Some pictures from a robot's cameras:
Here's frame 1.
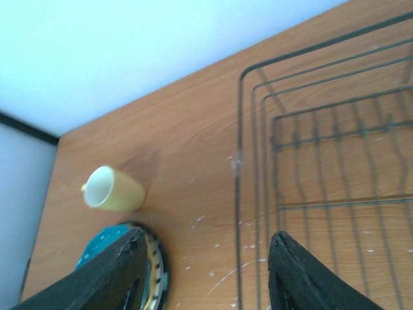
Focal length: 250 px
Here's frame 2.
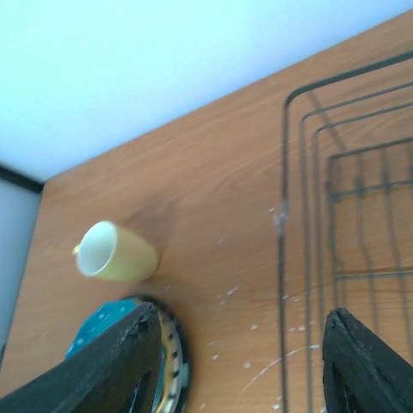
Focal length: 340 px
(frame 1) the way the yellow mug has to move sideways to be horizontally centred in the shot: right.
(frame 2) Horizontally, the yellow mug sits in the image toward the left.
